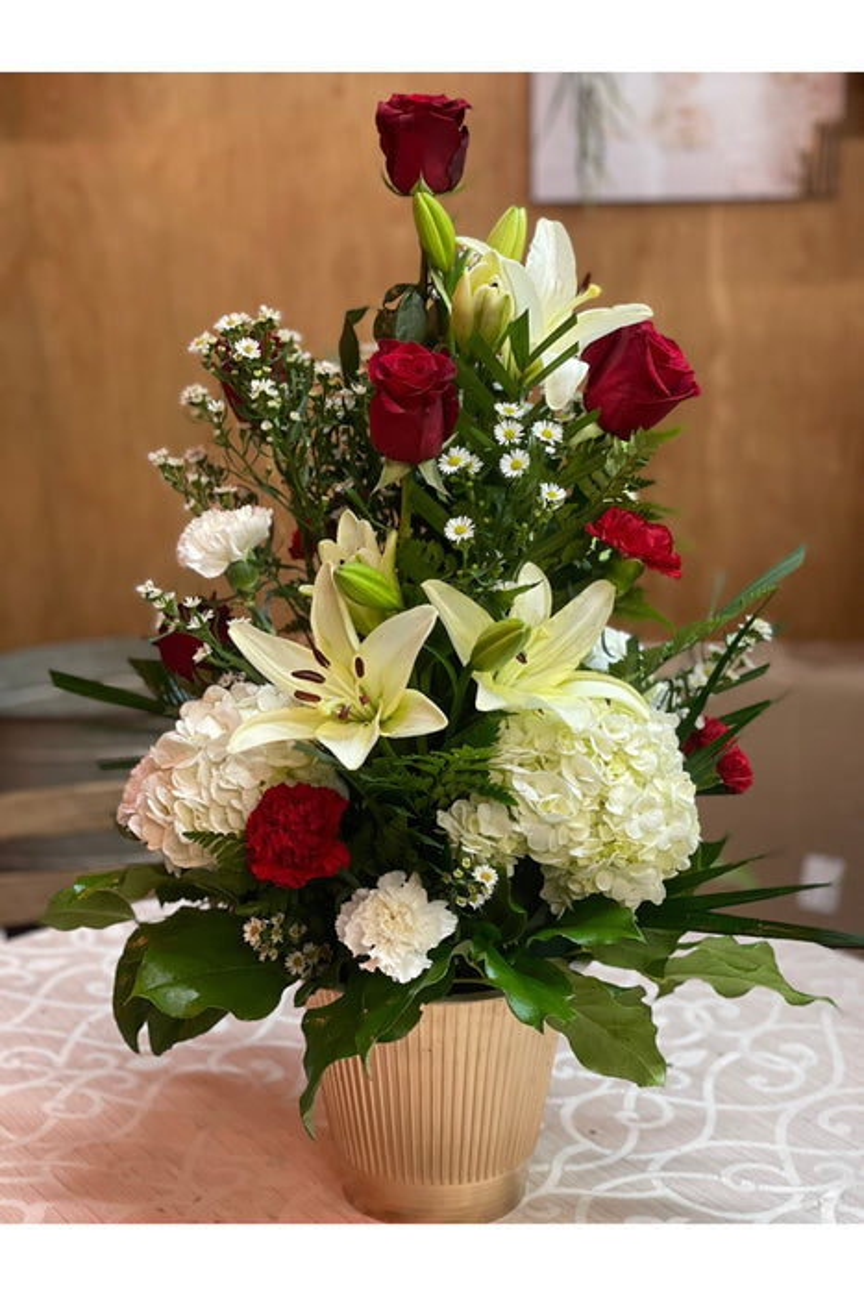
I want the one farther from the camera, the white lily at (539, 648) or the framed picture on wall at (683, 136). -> the framed picture on wall
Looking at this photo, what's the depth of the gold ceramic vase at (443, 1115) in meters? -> 1.36 m
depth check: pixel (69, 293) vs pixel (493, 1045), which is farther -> pixel (69, 293)
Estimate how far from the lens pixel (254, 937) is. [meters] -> 1.32 m
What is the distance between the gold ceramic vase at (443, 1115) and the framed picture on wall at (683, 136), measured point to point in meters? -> 2.39 m
